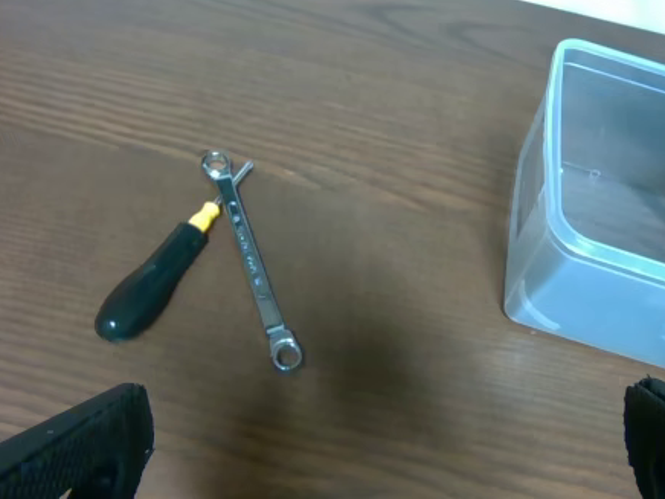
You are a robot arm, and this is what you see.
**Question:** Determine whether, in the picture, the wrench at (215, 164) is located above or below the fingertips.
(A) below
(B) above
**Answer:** (B) above

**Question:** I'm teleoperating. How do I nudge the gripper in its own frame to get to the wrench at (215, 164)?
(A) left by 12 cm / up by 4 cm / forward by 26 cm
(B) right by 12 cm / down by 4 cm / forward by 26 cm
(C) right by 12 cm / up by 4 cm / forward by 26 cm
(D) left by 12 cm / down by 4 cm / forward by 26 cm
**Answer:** (D) left by 12 cm / down by 4 cm / forward by 26 cm

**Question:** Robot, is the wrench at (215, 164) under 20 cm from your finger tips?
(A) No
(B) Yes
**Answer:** (A) No

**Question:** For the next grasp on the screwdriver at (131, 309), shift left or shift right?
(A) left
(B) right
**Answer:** (A) left

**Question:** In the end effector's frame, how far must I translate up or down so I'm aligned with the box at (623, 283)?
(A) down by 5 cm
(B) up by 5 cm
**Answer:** (A) down by 5 cm

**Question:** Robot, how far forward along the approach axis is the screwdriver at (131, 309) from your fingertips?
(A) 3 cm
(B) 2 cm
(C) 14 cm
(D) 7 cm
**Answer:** (C) 14 cm

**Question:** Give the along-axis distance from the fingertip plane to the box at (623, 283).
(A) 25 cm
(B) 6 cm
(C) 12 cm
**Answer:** (C) 12 cm

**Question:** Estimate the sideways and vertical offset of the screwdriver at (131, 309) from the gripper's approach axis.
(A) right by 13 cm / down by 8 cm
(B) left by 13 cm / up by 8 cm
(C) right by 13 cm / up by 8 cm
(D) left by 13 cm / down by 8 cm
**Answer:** (D) left by 13 cm / down by 8 cm

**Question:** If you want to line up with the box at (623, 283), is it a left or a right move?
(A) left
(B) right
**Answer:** (B) right

